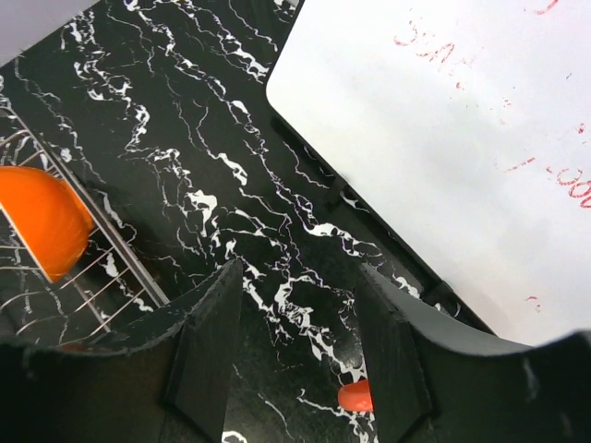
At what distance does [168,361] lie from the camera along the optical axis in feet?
0.22

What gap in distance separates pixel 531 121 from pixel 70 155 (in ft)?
1.62

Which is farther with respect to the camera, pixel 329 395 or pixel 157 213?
pixel 157 213

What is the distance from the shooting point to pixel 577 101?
246mm

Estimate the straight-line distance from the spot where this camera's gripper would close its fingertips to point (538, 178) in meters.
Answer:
0.23

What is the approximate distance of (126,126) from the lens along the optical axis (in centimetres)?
45.3

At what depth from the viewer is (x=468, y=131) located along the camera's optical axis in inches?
11.53

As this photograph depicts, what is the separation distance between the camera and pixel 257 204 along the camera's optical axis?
1.347 feet

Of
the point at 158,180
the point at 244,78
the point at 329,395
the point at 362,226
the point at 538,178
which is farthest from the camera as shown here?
the point at 244,78

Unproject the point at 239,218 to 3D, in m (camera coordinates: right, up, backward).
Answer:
(-0.067, 0.008, -0.408)

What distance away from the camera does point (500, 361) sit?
1.78 inches

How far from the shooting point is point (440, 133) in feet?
1.01

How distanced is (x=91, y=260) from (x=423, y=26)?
0.41 m

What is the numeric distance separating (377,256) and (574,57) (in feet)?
0.75

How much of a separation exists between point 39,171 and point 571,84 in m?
0.43

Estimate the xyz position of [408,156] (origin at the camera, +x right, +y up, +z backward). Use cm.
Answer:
(10.0, 6.3, -32.9)

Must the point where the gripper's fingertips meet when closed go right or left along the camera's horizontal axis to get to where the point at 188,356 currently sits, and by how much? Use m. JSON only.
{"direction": "left", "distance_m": 0.022}

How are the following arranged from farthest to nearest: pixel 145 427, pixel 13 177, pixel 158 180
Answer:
pixel 158 180
pixel 13 177
pixel 145 427

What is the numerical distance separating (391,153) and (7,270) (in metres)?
0.44

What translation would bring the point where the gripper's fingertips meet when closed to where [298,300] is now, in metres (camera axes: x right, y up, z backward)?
(0.001, -0.059, -0.229)

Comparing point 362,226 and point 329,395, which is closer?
point 329,395

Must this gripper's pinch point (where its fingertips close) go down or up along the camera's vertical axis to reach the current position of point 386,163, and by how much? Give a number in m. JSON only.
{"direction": "up", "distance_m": 0.078}

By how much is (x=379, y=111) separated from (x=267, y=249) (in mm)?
182

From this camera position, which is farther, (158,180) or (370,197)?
(158,180)

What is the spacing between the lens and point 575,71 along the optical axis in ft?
0.79

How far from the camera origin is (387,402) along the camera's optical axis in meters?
0.10

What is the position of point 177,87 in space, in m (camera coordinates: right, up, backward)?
(-0.156, 0.178, -0.463)
